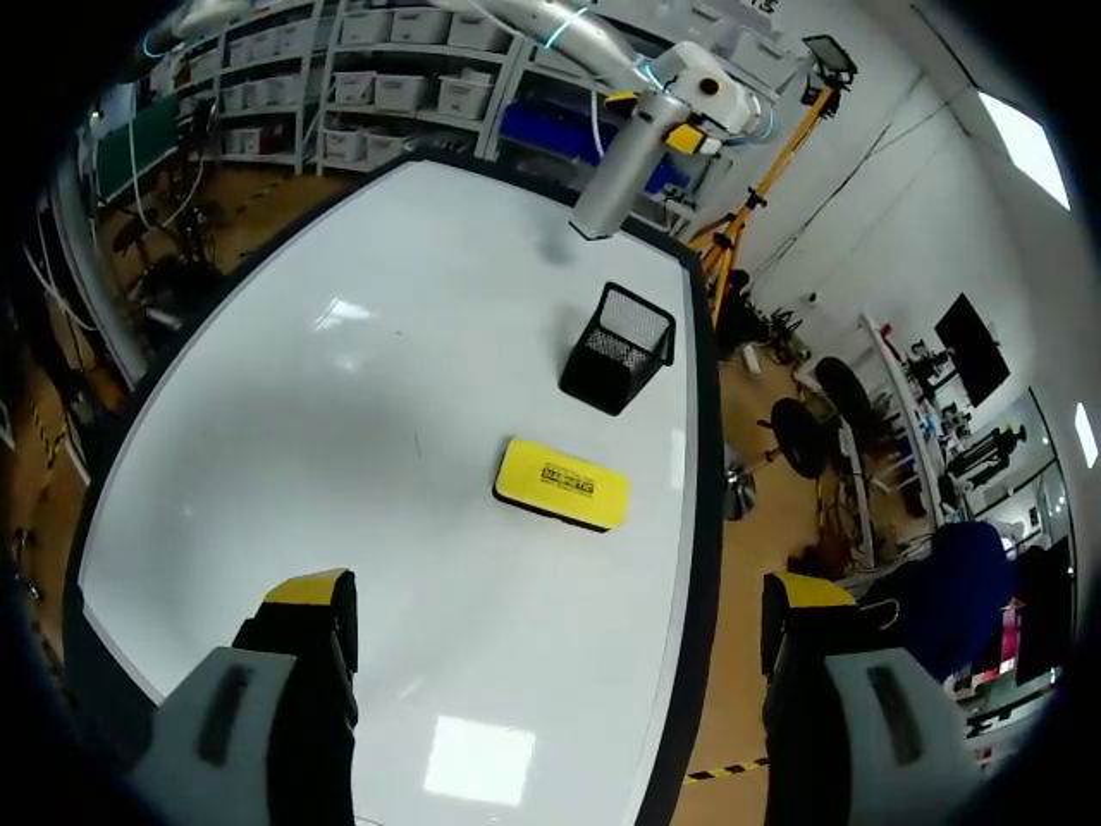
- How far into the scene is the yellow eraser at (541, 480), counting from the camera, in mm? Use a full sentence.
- The estimated depth of the yellow eraser at (541, 480) from the camera is 286 mm.
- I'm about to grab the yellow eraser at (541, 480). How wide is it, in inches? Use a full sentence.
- The span of the yellow eraser at (541, 480) from edge to edge is 2.1 in.
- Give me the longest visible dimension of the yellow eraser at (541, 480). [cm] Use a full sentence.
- Based on the photo, the length of the yellow eraser at (541, 480) is estimated at 11.0 cm.
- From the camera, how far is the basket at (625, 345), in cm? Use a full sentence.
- In this image, the depth of the basket at (625, 345) is roughly 29.6 cm.
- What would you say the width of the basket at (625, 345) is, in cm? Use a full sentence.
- Measured across, the basket at (625, 345) comes to 7.4 cm.
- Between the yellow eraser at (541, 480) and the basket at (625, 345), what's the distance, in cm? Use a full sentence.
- The segment joining the yellow eraser at (541, 480) and the basket at (625, 345) has a length of 13.2 cm.
